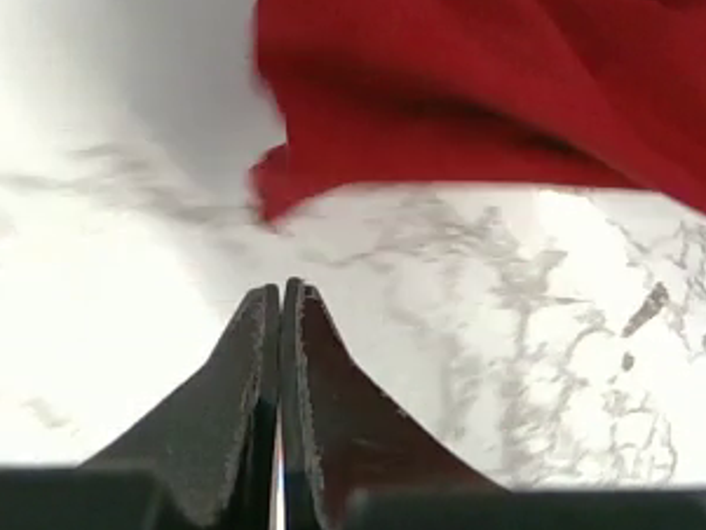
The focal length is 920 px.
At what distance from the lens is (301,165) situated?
1.062 feet

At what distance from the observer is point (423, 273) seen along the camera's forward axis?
0.359 meters

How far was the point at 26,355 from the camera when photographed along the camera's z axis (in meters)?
0.342

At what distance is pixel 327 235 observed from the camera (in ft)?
1.150

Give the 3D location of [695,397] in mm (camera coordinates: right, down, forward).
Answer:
(137, 53, 384)

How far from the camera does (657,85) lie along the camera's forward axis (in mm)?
331

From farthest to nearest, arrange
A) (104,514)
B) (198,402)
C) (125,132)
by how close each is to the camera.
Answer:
(125,132) → (198,402) → (104,514)

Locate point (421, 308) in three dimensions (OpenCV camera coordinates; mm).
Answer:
(26, 16, 361)

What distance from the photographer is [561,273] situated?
367mm

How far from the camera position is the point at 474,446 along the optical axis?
0.375 metres

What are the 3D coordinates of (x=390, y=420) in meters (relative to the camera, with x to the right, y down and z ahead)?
(0.004, 0.015, 0.093)

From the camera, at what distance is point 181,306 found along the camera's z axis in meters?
0.347

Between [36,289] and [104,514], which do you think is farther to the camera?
[36,289]

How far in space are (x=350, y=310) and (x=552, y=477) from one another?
0.108m

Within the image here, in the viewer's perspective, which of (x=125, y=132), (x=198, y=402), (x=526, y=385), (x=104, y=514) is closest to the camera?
(x=104, y=514)

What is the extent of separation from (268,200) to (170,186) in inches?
1.46

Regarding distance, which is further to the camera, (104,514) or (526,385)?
(526,385)

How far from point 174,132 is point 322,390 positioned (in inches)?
9.90

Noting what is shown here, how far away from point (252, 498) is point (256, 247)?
0.280m

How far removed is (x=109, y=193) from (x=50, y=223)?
25mm

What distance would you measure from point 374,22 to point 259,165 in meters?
0.074

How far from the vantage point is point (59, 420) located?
1.144 feet
